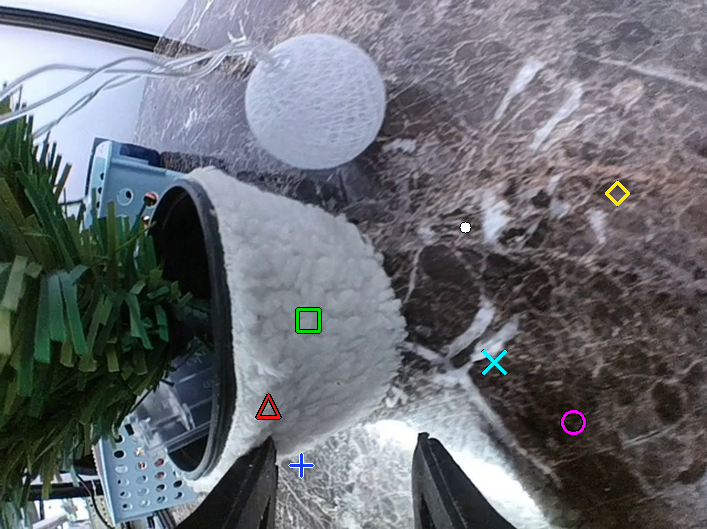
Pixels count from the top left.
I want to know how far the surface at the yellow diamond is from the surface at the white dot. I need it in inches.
~1.8 inches

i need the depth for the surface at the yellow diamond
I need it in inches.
~3.0 inches

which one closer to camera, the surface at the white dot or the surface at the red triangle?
the surface at the red triangle

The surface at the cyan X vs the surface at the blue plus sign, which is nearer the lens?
the surface at the cyan X

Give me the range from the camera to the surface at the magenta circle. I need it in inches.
~3.2 inches

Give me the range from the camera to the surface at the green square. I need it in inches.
~3.8 inches

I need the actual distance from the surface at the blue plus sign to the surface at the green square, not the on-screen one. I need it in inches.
~4.3 inches

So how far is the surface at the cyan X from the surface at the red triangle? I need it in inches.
~2.5 inches

